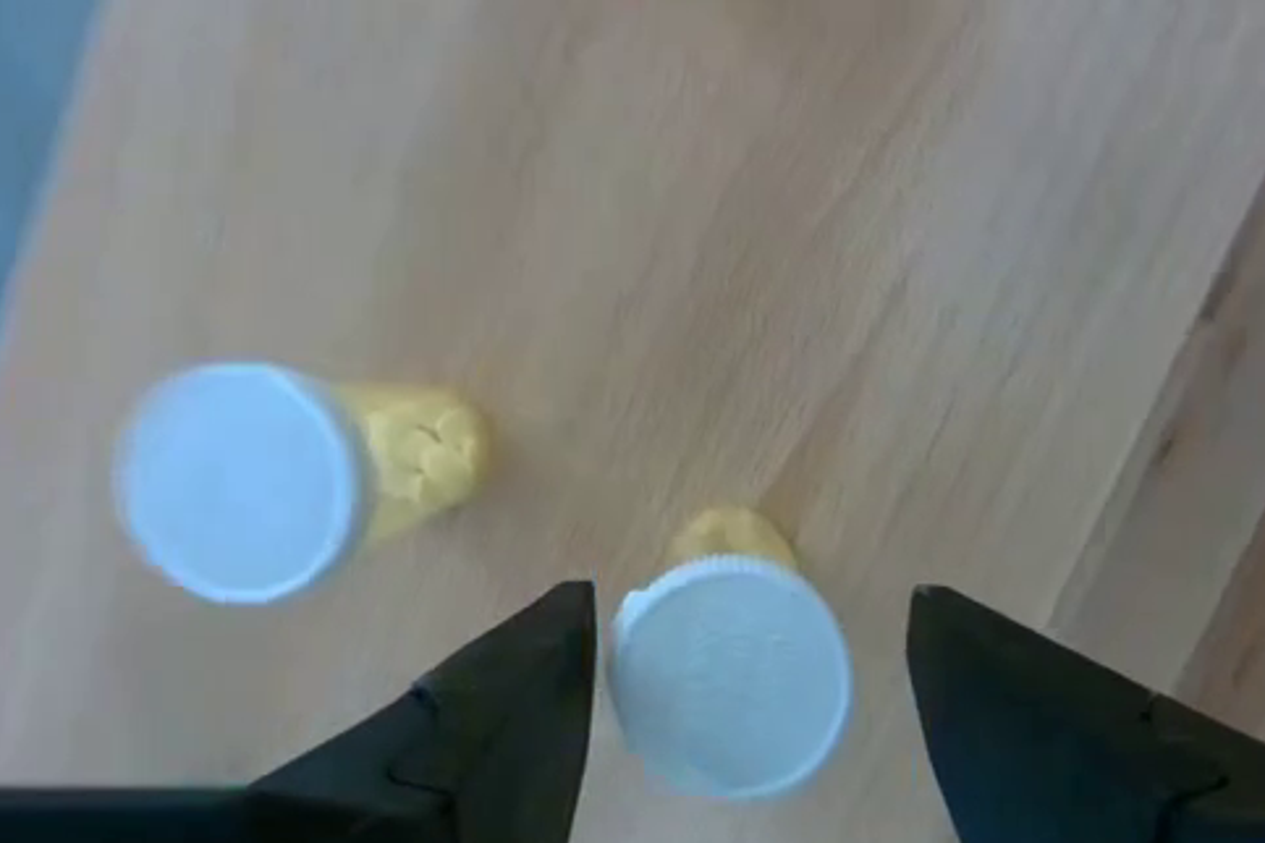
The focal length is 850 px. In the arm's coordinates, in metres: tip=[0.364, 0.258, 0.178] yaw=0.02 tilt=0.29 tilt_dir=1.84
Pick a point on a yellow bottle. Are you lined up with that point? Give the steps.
Yellow bottle: at (726, 666)
Going straight down, the gripper lands at: (770, 626)
Offset right in the picture ~ -0.005 m
Offset up in the picture ~ 0.001 m
Picture right, in the arm's axes = (cos(yaw), sin(yaw)) = (cos(0.02), sin(0.02)) = (1.000, 0.020)
Picture up, in the arm's axes = (-sin(yaw), cos(yaw)) = (-0.020, 1.000)
Move = offset right * picture right + offset up * picture up = -0.005 * (1.000, 0.020) + 0.001 * (-0.020, 1.000) = (-0.005, 0.001) m
Goal = tip + move = (0.364, 0.258) + (-0.005, 0.001) = (0.359, 0.259) m
Distance to move = sqrt((-0.005)**2 + 0.001**2) = 0.005 m
Lined up (within 0.02 m)? 0.005 < 0.02, so yes
